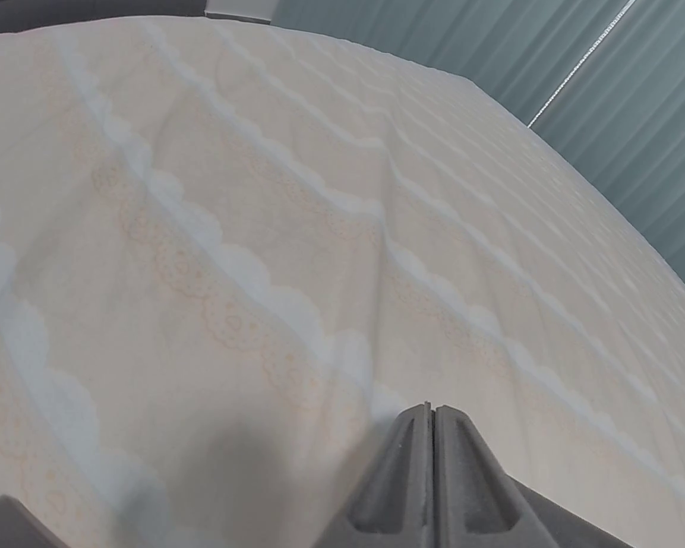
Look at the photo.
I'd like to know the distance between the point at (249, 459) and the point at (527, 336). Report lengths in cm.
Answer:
Approximately 16.4 cm.
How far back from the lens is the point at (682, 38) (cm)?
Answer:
Approximately 51.7 cm.
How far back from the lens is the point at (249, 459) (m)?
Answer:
Estimated at 0.087 m.
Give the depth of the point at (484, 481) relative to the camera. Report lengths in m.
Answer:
Its depth is about 0.060 m.
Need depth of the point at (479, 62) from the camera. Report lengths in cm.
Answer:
The depth is 114.0 cm.
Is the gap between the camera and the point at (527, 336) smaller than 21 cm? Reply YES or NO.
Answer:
YES.
